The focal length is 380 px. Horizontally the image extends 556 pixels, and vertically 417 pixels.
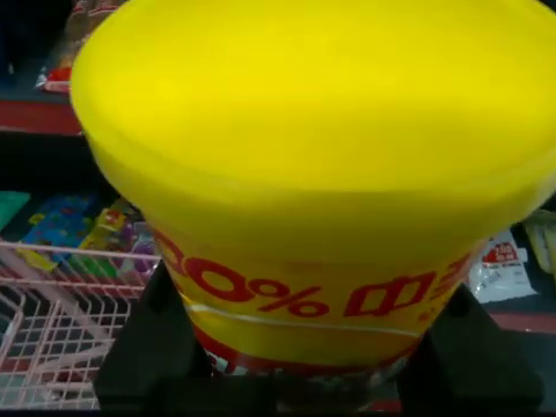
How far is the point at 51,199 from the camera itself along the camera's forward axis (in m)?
0.92

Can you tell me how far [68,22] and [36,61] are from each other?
9.6 cm

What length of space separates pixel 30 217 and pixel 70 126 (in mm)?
505

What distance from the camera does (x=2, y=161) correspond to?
0.94 metres

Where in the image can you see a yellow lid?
[336, 138]

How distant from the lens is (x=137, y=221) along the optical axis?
0.86 metres

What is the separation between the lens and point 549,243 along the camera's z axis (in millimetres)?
873

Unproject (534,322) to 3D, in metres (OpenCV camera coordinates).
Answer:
(0.528, 0.236, 0.783)

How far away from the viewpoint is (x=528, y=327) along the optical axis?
781mm

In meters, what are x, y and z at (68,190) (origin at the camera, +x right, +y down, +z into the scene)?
(-0.538, -0.046, 0.947)

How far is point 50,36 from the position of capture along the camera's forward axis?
2.115ft

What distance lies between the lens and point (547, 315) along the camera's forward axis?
2.535 ft

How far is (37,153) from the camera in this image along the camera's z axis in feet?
3.01
